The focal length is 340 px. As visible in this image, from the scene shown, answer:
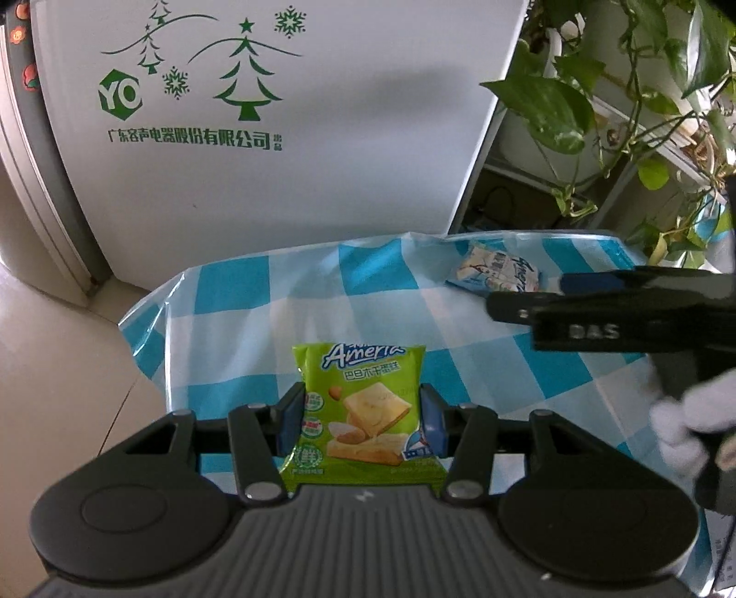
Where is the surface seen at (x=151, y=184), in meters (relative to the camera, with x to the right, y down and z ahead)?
(-0.241, -0.141, 0.316)

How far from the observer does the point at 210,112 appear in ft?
0.785

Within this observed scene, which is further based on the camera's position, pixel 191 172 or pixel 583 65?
pixel 191 172

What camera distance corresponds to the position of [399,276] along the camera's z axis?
0.861ft

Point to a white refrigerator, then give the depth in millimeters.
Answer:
(276, 138), 253 millimeters

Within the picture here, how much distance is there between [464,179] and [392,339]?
0.140 m

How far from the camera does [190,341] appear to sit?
0.203 m

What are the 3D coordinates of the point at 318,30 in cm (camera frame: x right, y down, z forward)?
(-3.1, -19.0, 17.5)

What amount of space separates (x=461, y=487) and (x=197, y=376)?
0.175m

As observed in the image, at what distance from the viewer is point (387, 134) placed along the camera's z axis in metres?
0.234

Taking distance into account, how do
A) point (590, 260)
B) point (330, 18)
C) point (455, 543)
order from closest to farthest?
point (455, 543), point (330, 18), point (590, 260)

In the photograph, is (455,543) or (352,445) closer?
(455,543)

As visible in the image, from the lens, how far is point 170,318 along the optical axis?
21.4cm

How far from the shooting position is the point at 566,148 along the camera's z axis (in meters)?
0.167

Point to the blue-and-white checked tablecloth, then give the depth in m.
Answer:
[258, 331], 0.212 m

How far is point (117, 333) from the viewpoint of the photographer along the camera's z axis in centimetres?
48.6

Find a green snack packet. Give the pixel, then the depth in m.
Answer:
[364,410], 0.141 m

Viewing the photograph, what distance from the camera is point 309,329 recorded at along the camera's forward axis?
0.218 meters

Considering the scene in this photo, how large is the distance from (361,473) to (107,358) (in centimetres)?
54.9

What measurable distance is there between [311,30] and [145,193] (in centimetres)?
27.5
